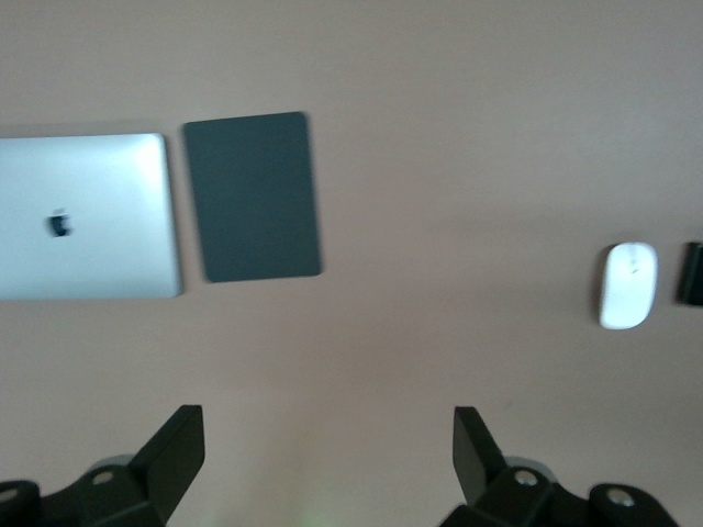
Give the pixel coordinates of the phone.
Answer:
(692,275)

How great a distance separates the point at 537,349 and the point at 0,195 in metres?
0.74

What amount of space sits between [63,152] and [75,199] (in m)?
0.06

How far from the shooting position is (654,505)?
9.4cm

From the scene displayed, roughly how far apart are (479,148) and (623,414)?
1.392ft

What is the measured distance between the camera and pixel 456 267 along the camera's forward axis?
0.56 m

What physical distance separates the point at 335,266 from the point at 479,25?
0.34m

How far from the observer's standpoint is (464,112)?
517mm

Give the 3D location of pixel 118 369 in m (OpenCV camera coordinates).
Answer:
(-0.339, 0.145, 0.605)

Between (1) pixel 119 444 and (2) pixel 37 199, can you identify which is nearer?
(2) pixel 37 199

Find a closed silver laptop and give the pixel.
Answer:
(87, 215)

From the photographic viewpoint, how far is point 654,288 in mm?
555

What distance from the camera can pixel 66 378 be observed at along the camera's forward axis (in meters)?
0.61

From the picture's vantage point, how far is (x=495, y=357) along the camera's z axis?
1.911ft

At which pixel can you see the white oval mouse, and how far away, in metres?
(629, 283), 0.530 metres

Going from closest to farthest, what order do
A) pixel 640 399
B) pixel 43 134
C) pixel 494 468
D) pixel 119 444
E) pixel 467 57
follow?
pixel 494 468
pixel 467 57
pixel 43 134
pixel 640 399
pixel 119 444

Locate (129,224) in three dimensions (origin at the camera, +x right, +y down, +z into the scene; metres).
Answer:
(-0.294, -0.057, 0.552)

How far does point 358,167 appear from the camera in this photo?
53.4 cm

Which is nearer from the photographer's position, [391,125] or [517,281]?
[391,125]

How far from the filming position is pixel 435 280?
0.56m
